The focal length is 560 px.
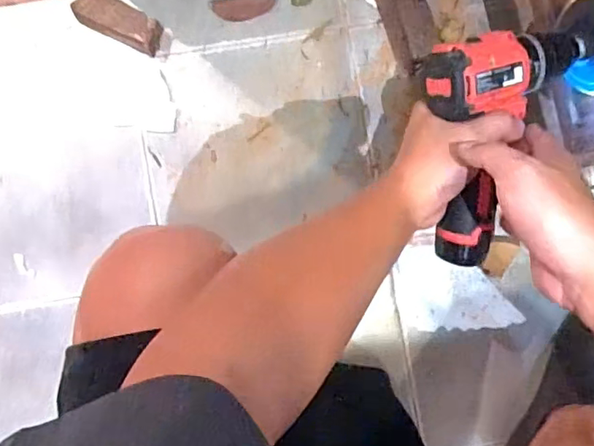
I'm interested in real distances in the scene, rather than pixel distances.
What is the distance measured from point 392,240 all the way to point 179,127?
0.443 m

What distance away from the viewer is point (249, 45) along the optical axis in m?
0.781

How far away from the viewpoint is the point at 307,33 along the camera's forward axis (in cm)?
78.5

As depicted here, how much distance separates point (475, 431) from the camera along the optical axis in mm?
766

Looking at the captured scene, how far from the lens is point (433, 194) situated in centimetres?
44.4

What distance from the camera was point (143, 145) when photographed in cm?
77.4

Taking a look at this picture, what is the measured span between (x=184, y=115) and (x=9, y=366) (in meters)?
0.405

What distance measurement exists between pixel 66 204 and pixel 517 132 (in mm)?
589

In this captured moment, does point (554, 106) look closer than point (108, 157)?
Yes

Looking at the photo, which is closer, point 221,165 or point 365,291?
point 365,291

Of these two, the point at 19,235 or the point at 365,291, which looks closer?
the point at 365,291

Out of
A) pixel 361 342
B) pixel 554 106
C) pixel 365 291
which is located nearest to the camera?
pixel 365 291

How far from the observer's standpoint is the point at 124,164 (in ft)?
2.538

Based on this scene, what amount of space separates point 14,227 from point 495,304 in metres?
0.665

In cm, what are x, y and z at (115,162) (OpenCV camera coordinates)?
(-24.6, -8.3, 77.5)

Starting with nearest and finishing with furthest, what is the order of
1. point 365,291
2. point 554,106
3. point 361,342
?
point 365,291
point 554,106
point 361,342

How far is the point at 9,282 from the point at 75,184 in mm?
154

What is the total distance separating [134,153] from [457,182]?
483 millimetres

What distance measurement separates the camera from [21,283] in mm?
755

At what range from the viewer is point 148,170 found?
77.2 centimetres

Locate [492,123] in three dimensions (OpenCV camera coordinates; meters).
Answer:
(0.156, -0.080, 0.446)

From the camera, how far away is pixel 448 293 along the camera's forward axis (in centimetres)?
77.0

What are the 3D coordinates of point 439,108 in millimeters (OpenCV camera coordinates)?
(114, -92, 447)
